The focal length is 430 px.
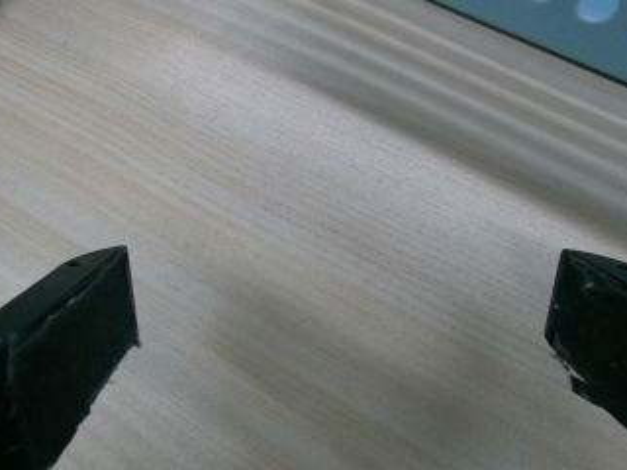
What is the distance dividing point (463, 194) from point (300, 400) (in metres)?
0.074

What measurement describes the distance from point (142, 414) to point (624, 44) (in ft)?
0.543

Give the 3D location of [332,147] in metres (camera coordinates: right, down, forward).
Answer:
(0.006, -0.027, 0.131)

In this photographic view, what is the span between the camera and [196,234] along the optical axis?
0.417ft

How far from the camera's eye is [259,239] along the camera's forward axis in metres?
0.126

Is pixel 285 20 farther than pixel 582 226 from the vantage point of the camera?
Yes

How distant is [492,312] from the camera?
4.61 inches

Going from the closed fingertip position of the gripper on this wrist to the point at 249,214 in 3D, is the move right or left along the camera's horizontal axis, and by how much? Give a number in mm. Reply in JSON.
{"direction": "left", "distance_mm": 25}

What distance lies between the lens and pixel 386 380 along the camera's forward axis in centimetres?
11.4

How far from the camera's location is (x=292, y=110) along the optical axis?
0.442 ft

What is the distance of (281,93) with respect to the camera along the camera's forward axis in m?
0.136

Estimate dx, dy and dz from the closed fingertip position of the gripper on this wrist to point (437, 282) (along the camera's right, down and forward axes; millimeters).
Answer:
(29, 7, 7)

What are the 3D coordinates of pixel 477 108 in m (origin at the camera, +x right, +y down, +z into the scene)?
(0.050, -0.039, 0.131)

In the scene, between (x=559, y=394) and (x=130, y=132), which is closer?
(x=559, y=394)

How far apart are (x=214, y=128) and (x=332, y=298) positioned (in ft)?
0.214

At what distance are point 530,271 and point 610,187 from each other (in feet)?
0.114

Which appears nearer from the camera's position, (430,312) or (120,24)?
(430,312)

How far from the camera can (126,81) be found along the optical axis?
0.141 meters

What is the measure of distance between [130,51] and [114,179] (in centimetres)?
4.6

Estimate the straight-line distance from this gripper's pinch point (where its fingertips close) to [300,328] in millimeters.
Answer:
23

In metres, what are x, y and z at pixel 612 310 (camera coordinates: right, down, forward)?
(0.050, 0.013, 0.072)

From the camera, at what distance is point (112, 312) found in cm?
7.6

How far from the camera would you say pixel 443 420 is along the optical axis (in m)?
0.111

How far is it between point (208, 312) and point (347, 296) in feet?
0.131

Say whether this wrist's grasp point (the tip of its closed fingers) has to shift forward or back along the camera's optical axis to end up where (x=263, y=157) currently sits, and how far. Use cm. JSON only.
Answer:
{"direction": "forward", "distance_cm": 1.9}
